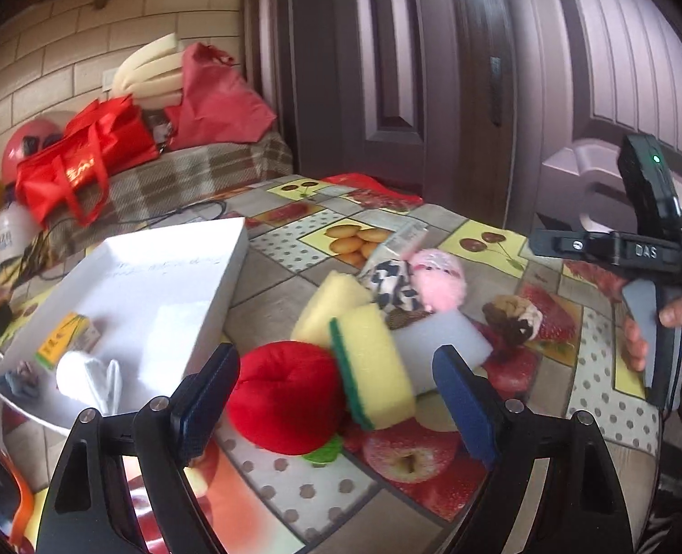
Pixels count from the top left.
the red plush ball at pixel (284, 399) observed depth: 11.6 cm.
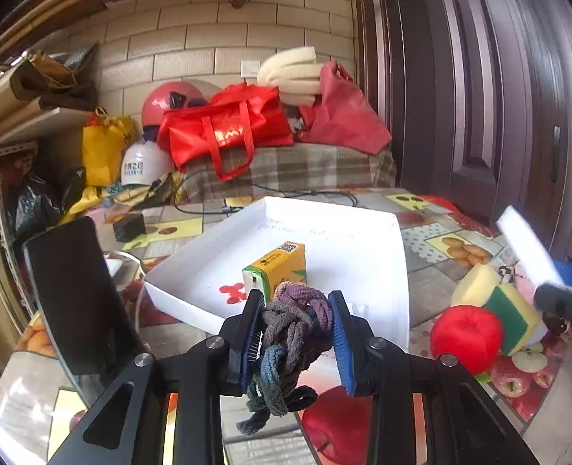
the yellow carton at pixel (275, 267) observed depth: 21.3 cm.
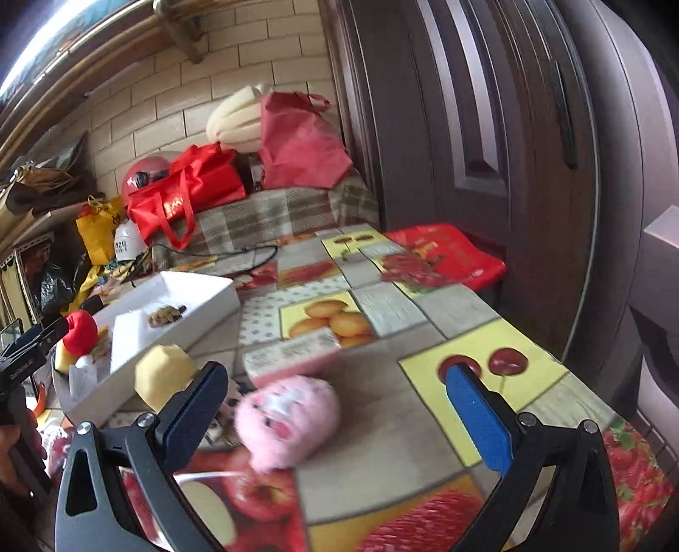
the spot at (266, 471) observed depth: 13.4 cm.
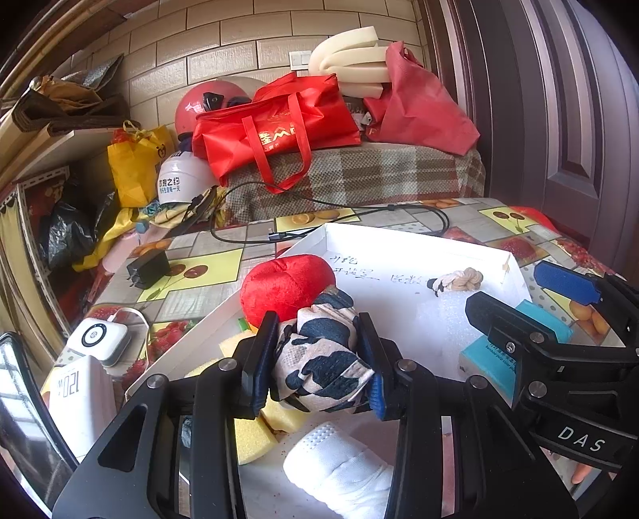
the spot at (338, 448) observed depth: 9.3 cm.
